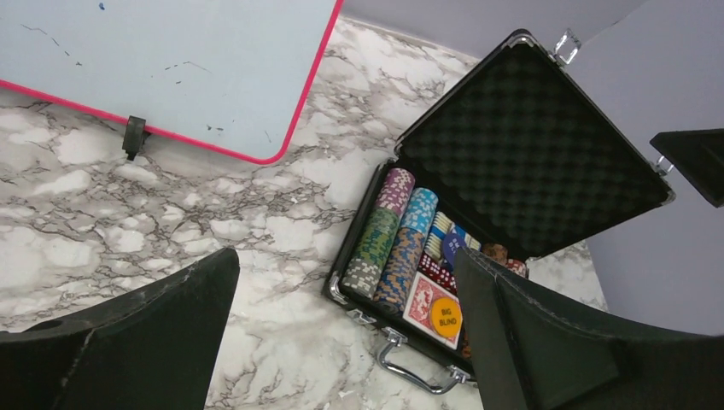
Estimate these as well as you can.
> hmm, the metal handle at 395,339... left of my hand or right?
Right
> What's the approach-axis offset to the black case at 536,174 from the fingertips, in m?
Approx. 0.263 m
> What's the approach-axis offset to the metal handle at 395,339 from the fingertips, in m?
Approx. 0.074 m
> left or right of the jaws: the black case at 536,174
Right
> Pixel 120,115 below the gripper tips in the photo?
No
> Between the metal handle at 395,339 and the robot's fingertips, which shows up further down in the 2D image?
The metal handle at 395,339
